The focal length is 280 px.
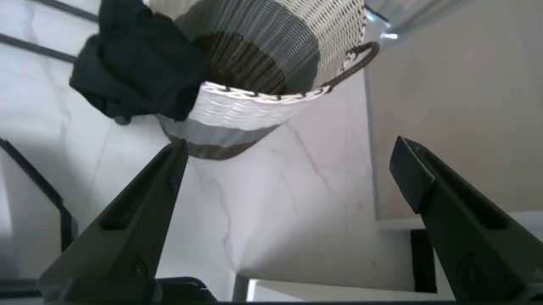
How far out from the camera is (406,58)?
3.707 feet

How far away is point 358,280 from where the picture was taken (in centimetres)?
97.5

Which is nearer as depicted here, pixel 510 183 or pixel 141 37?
pixel 141 37

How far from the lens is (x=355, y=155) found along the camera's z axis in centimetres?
110.5

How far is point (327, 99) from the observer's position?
3.657ft

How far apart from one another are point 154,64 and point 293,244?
2.348 ft

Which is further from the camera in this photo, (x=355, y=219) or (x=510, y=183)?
(x=355, y=219)

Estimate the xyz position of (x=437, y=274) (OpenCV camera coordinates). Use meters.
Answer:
(0.632, 0.460, 1.020)

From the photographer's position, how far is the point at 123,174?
70.0 cm

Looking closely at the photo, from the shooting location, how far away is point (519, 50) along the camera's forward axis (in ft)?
2.66

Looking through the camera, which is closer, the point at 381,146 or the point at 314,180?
the point at 314,180

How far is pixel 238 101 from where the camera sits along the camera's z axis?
0.41 m

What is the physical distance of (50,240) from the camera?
1.945 ft

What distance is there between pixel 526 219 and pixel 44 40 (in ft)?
4.33

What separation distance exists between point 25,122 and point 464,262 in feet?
2.74

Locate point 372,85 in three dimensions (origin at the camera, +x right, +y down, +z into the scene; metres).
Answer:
(0.469, -0.306, 1.240)

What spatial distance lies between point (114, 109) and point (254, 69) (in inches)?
22.67

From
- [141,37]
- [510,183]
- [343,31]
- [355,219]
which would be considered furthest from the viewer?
[355,219]

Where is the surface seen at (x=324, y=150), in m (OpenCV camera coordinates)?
(0.207, -0.009, 1.033)

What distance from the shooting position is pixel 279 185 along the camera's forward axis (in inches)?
35.67

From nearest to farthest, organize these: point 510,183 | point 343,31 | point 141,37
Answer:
1. point 141,37
2. point 343,31
3. point 510,183

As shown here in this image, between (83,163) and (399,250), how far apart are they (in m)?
1.13

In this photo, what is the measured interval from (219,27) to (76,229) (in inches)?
23.84
